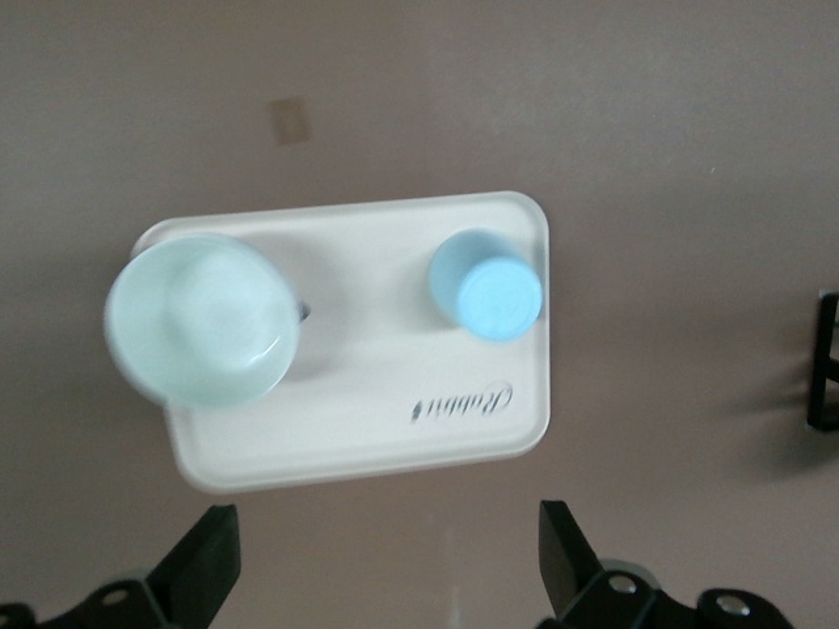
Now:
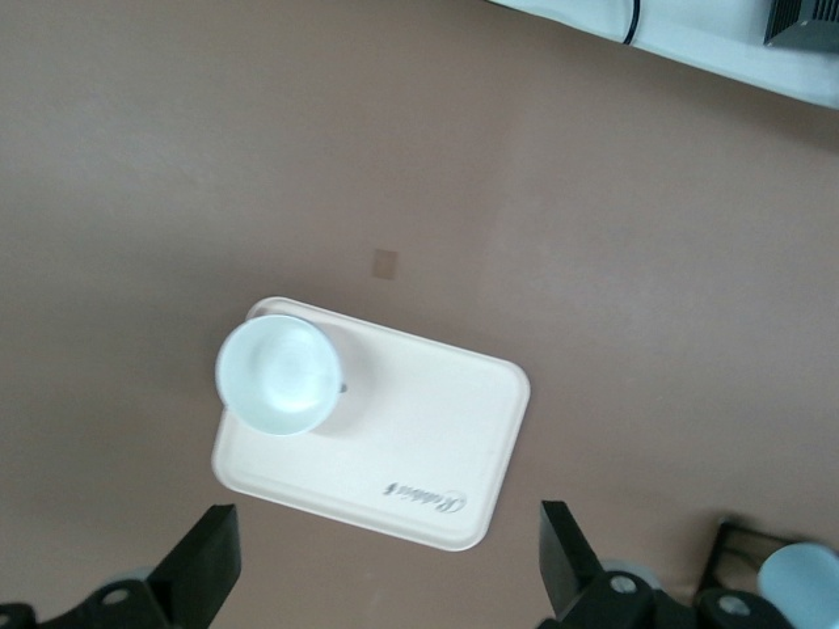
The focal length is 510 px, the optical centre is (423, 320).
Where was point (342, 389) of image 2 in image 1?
[304, 313]
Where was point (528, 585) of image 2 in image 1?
[618, 453]
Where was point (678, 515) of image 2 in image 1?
[769, 306]
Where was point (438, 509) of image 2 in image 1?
[483, 412]
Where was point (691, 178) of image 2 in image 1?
out of view
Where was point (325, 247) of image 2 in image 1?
[195, 125]
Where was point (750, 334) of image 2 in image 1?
[812, 33]
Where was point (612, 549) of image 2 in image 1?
[703, 376]
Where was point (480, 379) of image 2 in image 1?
[478, 230]
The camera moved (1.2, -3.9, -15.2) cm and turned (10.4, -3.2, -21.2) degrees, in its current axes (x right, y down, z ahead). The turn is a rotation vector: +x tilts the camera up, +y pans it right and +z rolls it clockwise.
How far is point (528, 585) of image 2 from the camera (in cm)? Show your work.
In image 1: (618, 453)
Lens distortion: small
With the camera's turn undone = (618, 453) rotated by (-10.4, 3.2, 21.2) degrees = (582, 636)
Shift in x = 582 - 528 = 54 px
Pixels from centre = 582 - 423 = 159 px
Depth = (focal length × move right - pixels from centre × move ahead) / shift = (510 × 1.2 - 159 × (-15.2)) / 54 = (612 - (-2416.8)) / 54 = 3028.8 / 54 = 56.1 cm
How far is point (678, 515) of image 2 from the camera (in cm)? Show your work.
In image 1: (769, 306)
Lens distortion: small
With the camera's turn undone = (769, 306) rotated by (-10.4, 3.2, 21.2) degrees = (787, 541)
Shift in x = 787 - 678 = 109 px
Pixels from centre = 787 - 423 = 364 px
Depth = (focal length × move right - pixels from centre × move ahead) / shift = (510 × 1.2 - 364 × (-15.2)) / 109 = (612 - (-5532.8)) / 109 = 6144.8 / 109 = 56.4 cm
